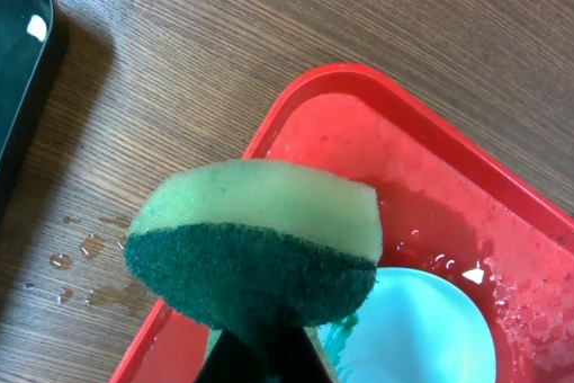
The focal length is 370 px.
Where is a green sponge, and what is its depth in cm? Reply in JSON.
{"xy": [254, 243], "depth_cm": 7.2}
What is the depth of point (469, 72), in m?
0.231
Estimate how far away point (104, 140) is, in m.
0.200
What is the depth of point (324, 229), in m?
0.077
